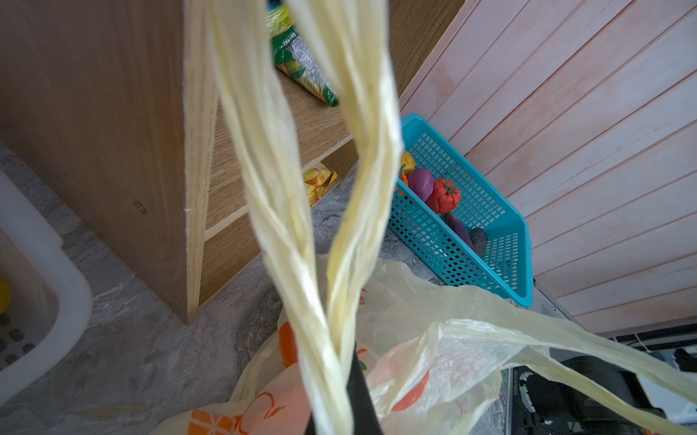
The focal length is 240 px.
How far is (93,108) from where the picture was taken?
98 mm

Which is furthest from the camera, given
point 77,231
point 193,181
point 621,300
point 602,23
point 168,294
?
point 621,300

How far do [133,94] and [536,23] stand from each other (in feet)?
2.046

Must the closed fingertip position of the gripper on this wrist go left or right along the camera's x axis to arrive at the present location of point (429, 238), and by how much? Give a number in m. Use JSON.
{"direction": "right", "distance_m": 0.154}

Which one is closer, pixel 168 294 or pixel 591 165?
pixel 168 294

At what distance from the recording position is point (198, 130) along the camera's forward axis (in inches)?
3.08

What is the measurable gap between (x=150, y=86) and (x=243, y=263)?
0.804ft

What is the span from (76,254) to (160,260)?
15.3cm

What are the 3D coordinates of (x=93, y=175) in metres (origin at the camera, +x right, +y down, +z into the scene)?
(-0.150, -0.028, 0.148)

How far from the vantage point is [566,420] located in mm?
367

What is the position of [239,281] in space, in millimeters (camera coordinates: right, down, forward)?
(-126, 65, 301)

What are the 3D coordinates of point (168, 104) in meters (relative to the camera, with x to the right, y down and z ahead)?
(-0.051, -0.033, 0.071)

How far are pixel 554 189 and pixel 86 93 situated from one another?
2.385ft

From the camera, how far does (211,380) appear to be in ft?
0.798

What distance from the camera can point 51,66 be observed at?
98mm

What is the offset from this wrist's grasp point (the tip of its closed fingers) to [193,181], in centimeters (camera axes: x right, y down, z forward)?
(-5.6, -6.7, 0.0)

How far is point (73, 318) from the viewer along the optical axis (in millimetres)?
146

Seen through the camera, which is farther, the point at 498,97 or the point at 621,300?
the point at 621,300

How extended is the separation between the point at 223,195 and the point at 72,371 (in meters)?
0.207

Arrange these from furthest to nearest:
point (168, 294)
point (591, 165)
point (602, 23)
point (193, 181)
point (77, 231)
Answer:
point (591, 165) > point (602, 23) > point (77, 231) > point (168, 294) > point (193, 181)

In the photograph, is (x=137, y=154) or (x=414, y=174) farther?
(x=414, y=174)

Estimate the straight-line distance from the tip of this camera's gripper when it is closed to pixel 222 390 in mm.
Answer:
217

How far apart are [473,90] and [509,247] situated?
0.325 m

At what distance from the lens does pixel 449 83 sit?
542mm

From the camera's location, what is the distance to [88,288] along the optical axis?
0.156 meters

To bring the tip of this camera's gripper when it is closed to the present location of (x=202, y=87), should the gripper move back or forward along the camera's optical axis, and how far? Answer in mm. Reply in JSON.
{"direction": "back", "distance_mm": 26}

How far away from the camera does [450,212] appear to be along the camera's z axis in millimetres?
572
